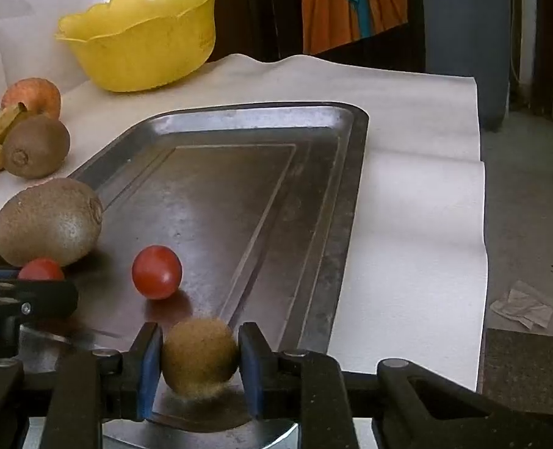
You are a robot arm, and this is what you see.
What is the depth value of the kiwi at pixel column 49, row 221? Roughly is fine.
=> ~21 cm.
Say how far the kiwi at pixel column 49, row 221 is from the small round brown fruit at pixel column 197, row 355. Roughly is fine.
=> ~13 cm.
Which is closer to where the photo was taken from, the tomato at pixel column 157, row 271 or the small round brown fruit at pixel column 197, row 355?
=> The small round brown fruit.
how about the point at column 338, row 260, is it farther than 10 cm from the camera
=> Yes.
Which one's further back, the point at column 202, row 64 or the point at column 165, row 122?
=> The point at column 202, row 64.
